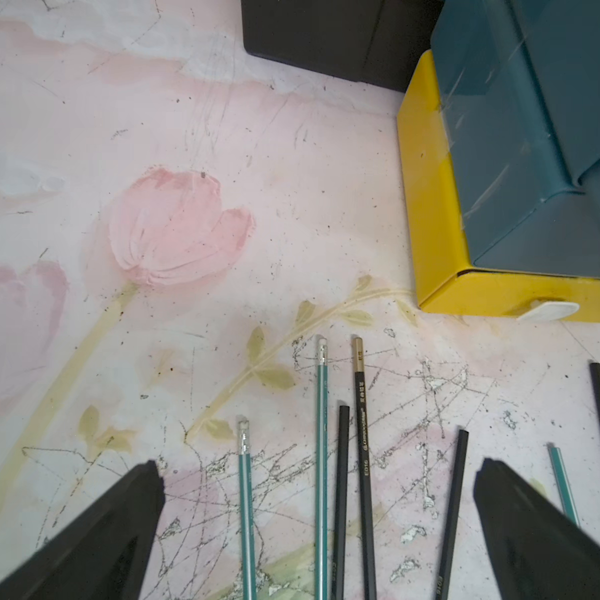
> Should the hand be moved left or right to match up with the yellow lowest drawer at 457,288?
For alignment with the yellow lowest drawer at 457,288, the direction of travel is right.
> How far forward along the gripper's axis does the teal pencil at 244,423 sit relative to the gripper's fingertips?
Along the tool axis, the teal pencil at 244,423 sits beyond the tool tip by 10.3 cm.
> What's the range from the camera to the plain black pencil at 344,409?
The camera depth at the plain black pencil at 344,409 is 24.2 cm.
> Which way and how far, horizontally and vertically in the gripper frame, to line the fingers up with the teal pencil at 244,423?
In the gripper frame, pointing the fingers straight at the teal pencil at 244,423 calls for a shift of 5.1 cm to the left and 8.9 cm down.
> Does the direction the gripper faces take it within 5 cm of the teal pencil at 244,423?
no
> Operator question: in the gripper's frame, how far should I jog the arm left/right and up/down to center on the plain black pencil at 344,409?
Aligning the claw with the plain black pencil at 344,409 in the end effector's frame takes 1.8 cm to the right and 9.1 cm down.
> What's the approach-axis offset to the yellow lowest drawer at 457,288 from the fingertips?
Along the tool axis, the yellow lowest drawer at 457,288 sits beyond the tool tip by 15.4 cm.
